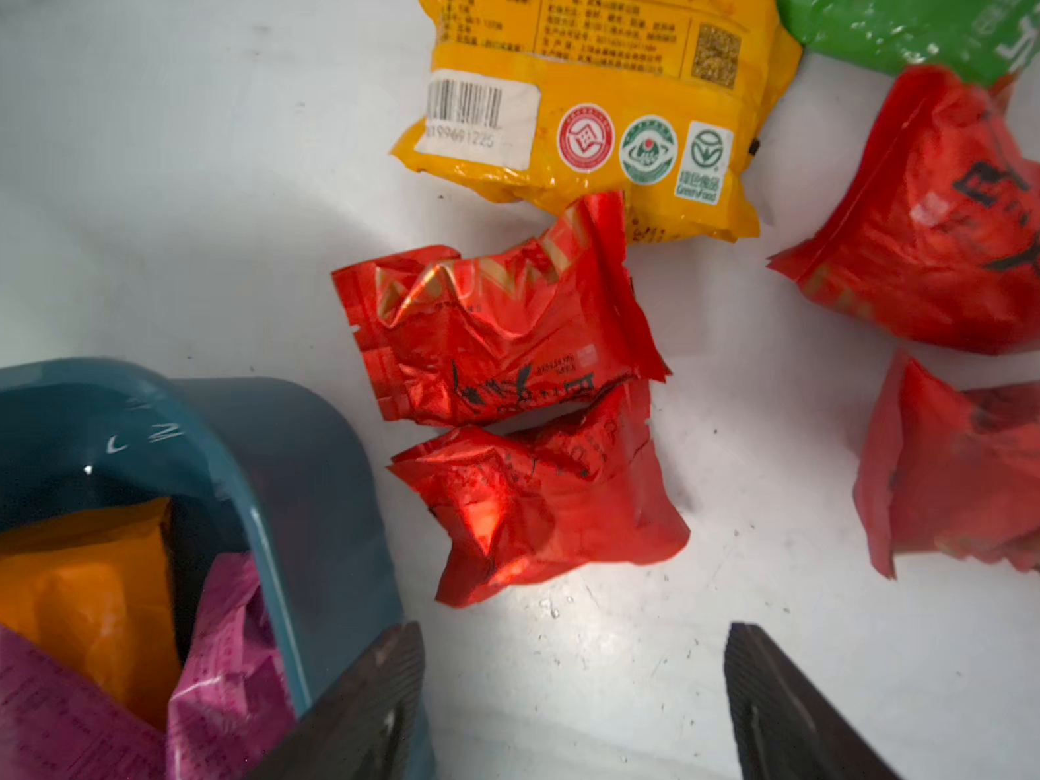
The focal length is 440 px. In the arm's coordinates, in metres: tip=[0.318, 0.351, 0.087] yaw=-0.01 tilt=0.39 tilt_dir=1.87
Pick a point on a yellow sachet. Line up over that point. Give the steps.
Yellow sachet: pixel (584, 97)
Spot straight below the gripper: (603, 532)
Gap right in the image ≈ -0.004 m
Gap up in the image ≈ 0.121 m
Image right, in the arm's axes = (cos(yaw), sin(yaw)) = (cos(-0.01), sin(-0.01)) = (1.000, -0.010)
Image up, in the arm's axes = (-sin(yaw), cos(yaw)) = (0.010, 1.000)
Move = gap right · image right + gap up · image up = -0.004 · (1.000, -0.010) + 0.121 · (0.010, 1.000) = (-0.003, 0.121) m
Target = tip + move = (0.318, 0.351) + (-0.003, 0.121) = (0.315, 0.472) m
Distance to move = √((-0.003)² + 0.121²) = 0.121 m
Already lined up (within 0.02 m)? 0.121 ≥ 0.02, so no
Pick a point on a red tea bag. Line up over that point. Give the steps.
Red tea bag: pixel (548, 499)
Spot straight below the gripper: (603, 532)
Gap right in the image ≈ -0.013 m
Gap up in the image ≈ 0.022 m
Image right, in the arm's axes = (cos(yaw), sin(yaw)) = (cos(-0.01), sin(-0.01)) = (1.000, -0.010)
Image up, in the arm's axes = (-sin(yaw), cos(yaw)) = (0.010, 1.000)
Move = gap right · image right + gap up · image up = -0.013 · (1.000, -0.010) + 0.022 · (0.010, 1.000) = (-0.013, 0.022) m
Target = tip + move = (0.318, 0.351) + (-0.013, 0.022) = (0.305, 0.373) m
Distance to move = √((-0.013)² + 0.022²) = 0.026 m
Already lined up (within 0.02 m)? 0.026 ≥ 0.02, so no
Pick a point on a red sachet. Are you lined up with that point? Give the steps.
Red sachet: pixel (491, 337)
Spot straight below the gripper: (603, 532)
Gap right in the image ≈ -0.028 m
Gap up in the image ≈ 0.063 m
Image right, in the arm's axes = (cos(yaw), sin(yaw)) = (cos(-0.01), sin(-0.01)) = (1.000, -0.010)
Image up, in the arm's axes = (-sin(yaw), cos(yaw)) = (0.010, 1.000)
Move = gap right · image right + gap up · image up = -0.028 · (1.000, -0.010) + 0.063 · (0.010, 1.000) = (-0.027, 0.063) m
Target = tip + move = (0.318, 0.351) + (-0.027, 0.063) = (0.291, 0.414) m
Distance to move = √((-0.027)² + 0.063²) = 0.069 m
Lined up (within 0.02 m)? 0.069 ≥ 0.02, so no
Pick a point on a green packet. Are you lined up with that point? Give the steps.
Green packet: pixel (984, 39)
Spot straight below the gripper: (603, 532)
Gap right in the image ≈ 0.092 m
Gap up in the image ≈ 0.129 m
Image right, in the arm's axes = (cos(yaw), sin(yaw)) = (cos(-0.01), sin(-0.01)) = (1.000, -0.010)
Image up, in the arm's axes = (-sin(yaw), cos(yaw)) = (0.010, 1.000)
Move = gap right · image right + gap up · image up = 0.092 · (1.000, -0.010) + 0.129 · (0.010, 1.000) = (0.093, 0.128) m
Target = tip + move = (0.318, 0.351) + (0.093, 0.128) = (0.411, 0.479) m
Distance to move = √(0.093² + 0.128²) = 0.158 m
Lined up (within 0.02 m)? 0.158 ≥ 0.02, so no
